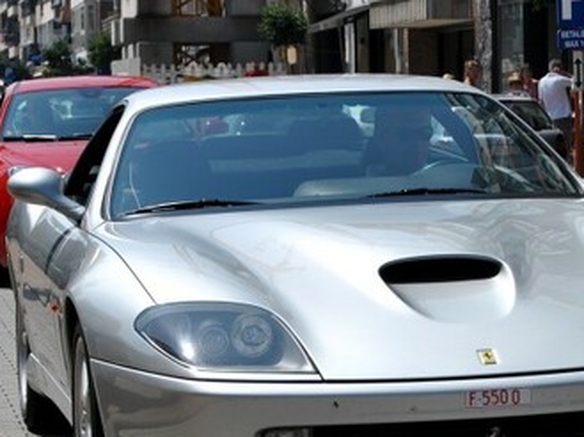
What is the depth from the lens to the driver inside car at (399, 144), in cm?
763.3
